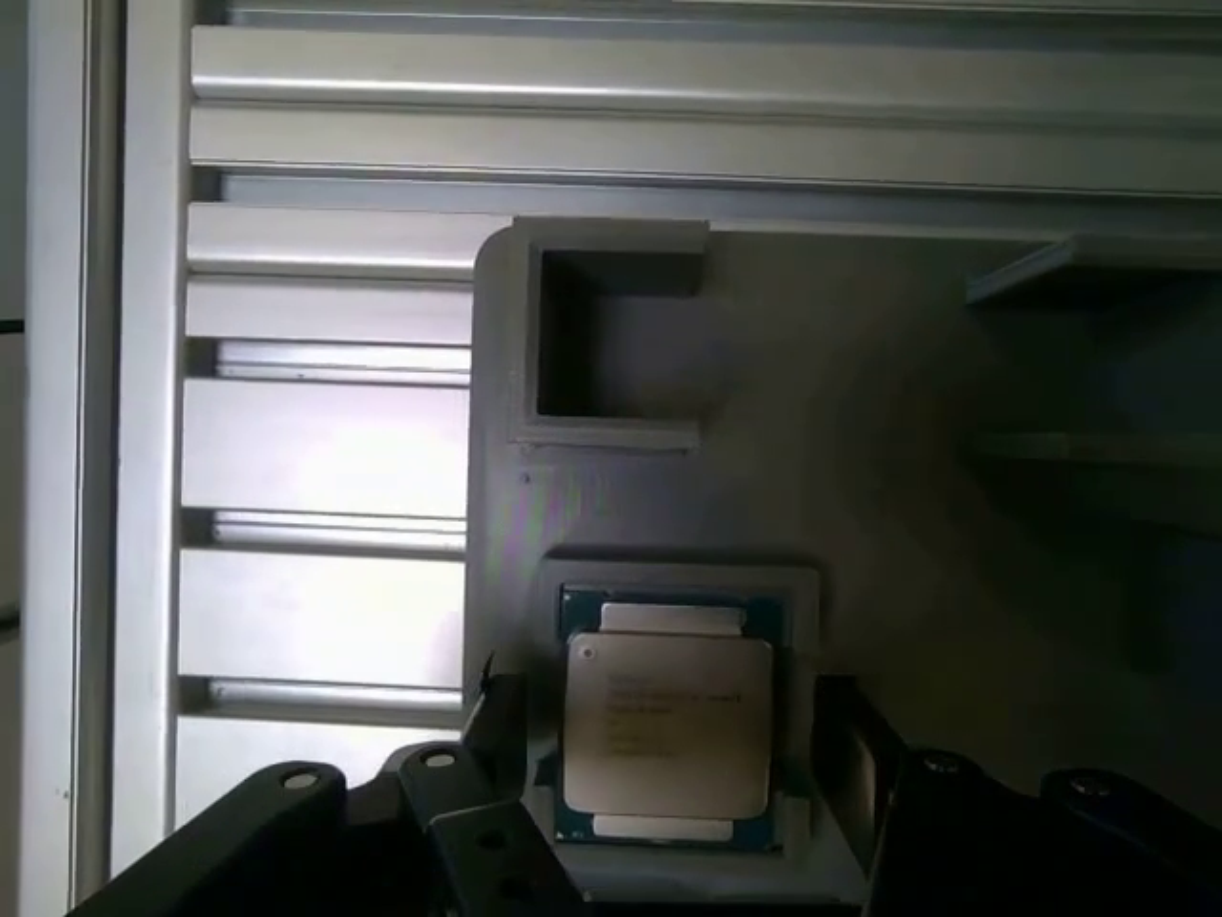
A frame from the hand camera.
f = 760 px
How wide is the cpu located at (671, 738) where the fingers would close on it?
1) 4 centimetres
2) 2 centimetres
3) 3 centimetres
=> 1
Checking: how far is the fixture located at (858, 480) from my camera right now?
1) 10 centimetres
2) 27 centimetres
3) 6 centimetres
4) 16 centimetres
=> 4
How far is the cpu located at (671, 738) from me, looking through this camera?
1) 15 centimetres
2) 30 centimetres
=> 1
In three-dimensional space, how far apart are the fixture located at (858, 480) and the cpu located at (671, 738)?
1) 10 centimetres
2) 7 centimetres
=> 2
